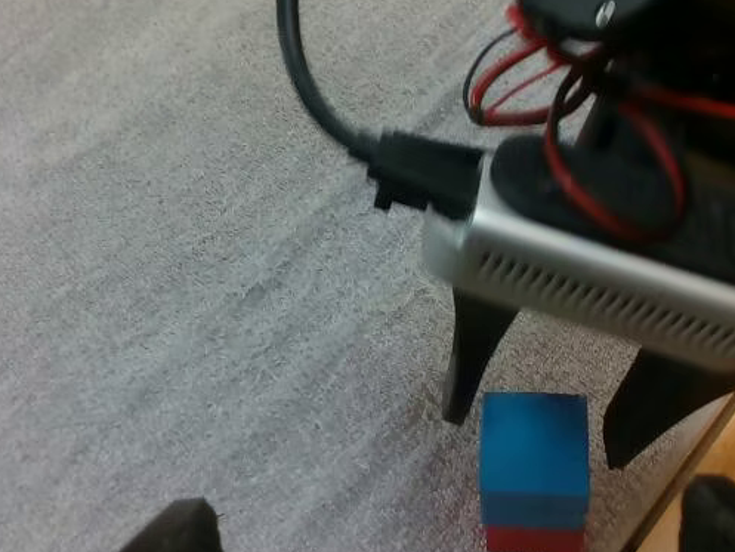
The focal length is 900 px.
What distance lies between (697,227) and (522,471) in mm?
150

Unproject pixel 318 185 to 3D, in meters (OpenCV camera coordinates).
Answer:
(-0.027, -0.050, 0.498)

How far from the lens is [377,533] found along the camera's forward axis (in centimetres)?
39.3

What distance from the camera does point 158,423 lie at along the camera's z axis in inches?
16.96

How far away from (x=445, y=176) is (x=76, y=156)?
1.274ft

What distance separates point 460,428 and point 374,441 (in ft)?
0.13

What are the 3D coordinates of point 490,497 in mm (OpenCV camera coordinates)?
(43, 78, 317)

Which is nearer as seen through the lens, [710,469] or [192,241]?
[710,469]

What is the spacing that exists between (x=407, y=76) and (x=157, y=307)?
0.660 ft

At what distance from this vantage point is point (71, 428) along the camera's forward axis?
1.424ft

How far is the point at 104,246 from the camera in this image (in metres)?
0.49

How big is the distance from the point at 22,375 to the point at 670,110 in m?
0.35

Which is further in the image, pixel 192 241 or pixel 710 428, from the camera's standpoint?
pixel 192 241

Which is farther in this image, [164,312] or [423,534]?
[164,312]

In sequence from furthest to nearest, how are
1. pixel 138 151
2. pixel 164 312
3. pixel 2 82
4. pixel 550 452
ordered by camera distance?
1. pixel 2 82
2. pixel 138 151
3. pixel 164 312
4. pixel 550 452

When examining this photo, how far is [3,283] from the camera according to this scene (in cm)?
48.2

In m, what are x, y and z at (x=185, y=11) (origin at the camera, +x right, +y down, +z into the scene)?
(-0.116, -0.170, 0.585)

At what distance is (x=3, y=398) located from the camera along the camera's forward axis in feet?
1.46

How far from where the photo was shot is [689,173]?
0.20m

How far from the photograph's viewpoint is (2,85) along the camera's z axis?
22.15 inches

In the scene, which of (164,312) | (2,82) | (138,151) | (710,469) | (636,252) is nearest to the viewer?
(636,252)

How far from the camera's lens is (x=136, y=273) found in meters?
0.48

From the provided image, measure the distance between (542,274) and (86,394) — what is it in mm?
313
